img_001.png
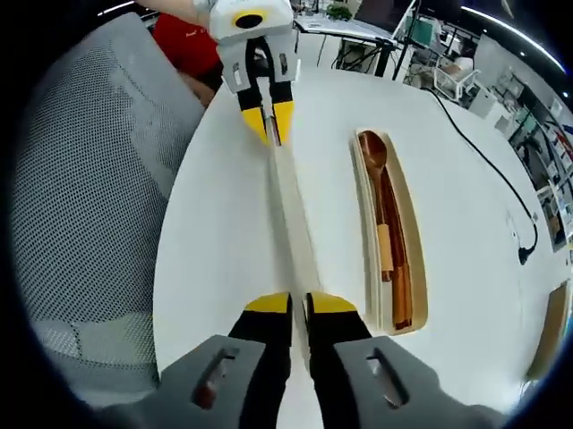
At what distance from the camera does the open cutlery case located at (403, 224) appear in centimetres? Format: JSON {"estimate_cm": 17.5}
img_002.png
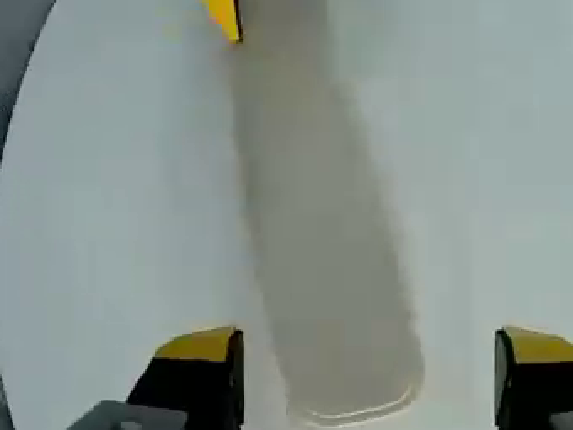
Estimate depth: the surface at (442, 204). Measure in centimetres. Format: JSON {"estimate_cm": 16.4}
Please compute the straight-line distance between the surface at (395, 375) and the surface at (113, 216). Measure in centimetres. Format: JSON {"estimate_cm": 17.1}
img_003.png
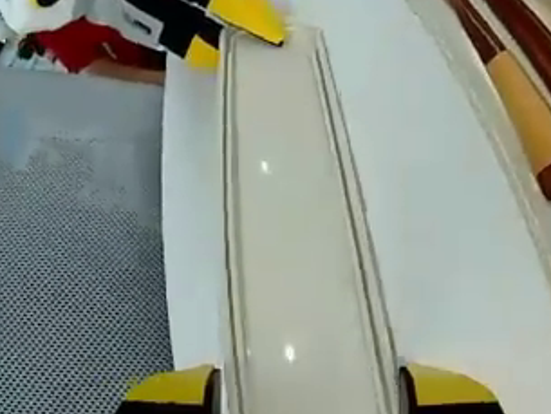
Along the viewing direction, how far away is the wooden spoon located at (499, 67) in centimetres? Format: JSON {"estimate_cm": 11.2}
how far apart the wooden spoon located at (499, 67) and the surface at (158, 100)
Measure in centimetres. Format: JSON {"estimate_cm": 33.1}
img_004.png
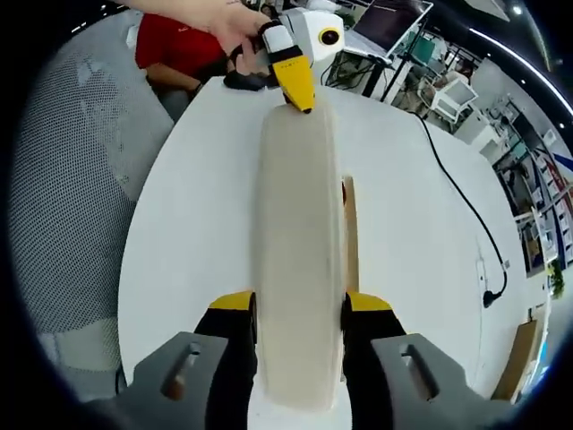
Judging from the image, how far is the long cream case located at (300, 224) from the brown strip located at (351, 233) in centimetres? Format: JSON {"estimate_cm": 11.1}
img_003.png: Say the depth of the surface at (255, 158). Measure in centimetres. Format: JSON {"estimate_cm": 16.1}
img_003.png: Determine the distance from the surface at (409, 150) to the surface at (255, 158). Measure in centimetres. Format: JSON {"estimate_cm": 6.5}
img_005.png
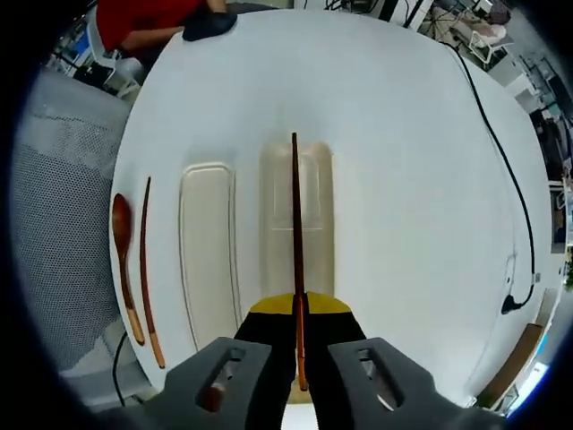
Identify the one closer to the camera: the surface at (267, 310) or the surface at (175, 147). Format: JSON {"estimate": "surface at (267, 310)"}
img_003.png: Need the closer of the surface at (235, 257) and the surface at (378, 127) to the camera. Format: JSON {"estimate": "surface at (235, 257)"}
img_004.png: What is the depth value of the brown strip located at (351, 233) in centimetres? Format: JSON {"estimate_cm": 20.0}
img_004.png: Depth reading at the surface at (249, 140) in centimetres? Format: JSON {"estimate_cm": 26.4}
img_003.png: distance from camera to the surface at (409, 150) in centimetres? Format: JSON {"estimate_cm": 15.0}
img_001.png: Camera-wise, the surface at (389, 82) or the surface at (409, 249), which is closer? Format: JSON {"estimate": "surface at (409, 249)"}
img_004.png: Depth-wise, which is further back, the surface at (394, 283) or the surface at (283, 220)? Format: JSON {"estimate": "surface at (394, 283)"}
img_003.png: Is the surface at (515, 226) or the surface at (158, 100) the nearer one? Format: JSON {"estimate": "surface at (515, 226)"}
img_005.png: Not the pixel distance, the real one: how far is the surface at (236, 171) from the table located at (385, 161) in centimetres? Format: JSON {"estimate_cm": 13.5}
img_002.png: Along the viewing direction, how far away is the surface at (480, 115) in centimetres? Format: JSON {"estimate_cm": 17.0}
